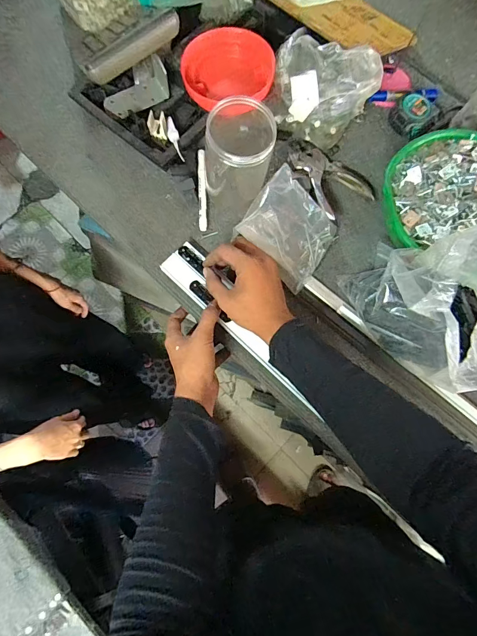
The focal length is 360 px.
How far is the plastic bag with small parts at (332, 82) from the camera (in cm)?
57.4
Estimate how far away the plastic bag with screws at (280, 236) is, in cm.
53.5
